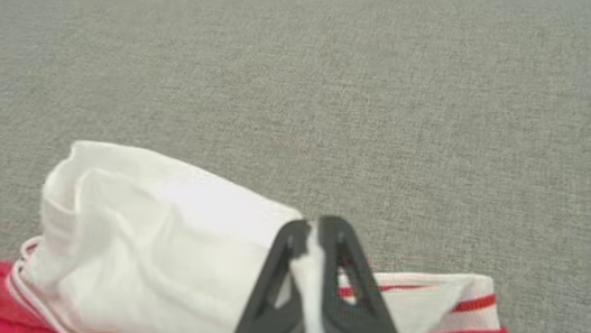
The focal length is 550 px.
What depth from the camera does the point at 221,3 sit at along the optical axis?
12.92 inches

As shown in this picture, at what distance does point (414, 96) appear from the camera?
250 mm

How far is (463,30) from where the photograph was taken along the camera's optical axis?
279 mm

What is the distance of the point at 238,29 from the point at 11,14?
16.9 cm

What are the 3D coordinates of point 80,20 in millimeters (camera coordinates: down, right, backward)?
(-89, -133, -343)

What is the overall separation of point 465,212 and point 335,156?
59 mm

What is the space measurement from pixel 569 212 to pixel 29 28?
1.059ft

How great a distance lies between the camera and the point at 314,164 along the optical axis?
0.774 feet

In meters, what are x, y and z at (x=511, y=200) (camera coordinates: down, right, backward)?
(0.013, 0.082, -0.211)

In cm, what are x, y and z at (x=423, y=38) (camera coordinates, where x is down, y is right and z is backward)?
(-6.3, 6.3, -27.9)

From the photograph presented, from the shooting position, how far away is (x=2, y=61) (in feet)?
1.086

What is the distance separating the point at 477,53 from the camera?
263 millimetres

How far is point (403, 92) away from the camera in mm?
253

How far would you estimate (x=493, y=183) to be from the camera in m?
0.216

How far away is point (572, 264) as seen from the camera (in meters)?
0.192

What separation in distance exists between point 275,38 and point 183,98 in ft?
0.193
